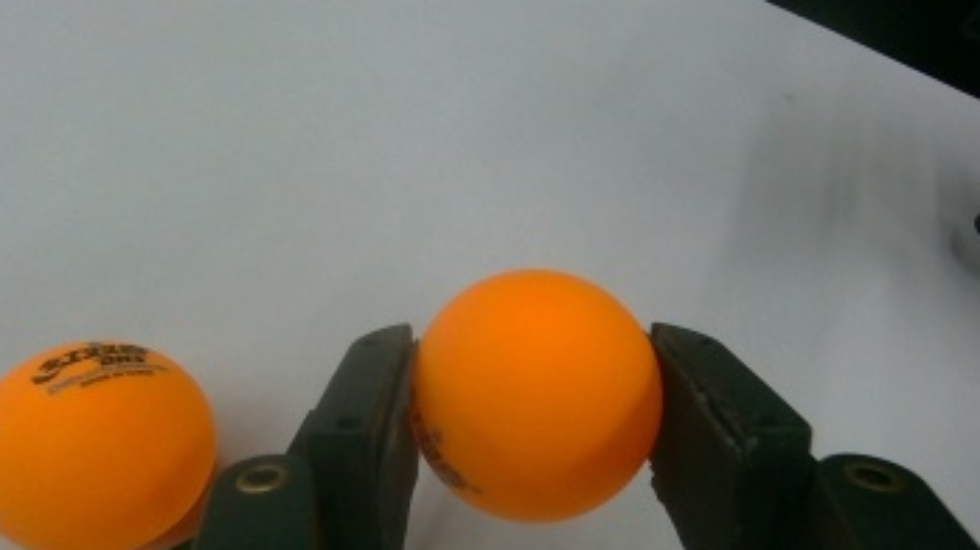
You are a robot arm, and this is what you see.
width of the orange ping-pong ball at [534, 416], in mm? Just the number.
33
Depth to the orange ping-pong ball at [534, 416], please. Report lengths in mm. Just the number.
71
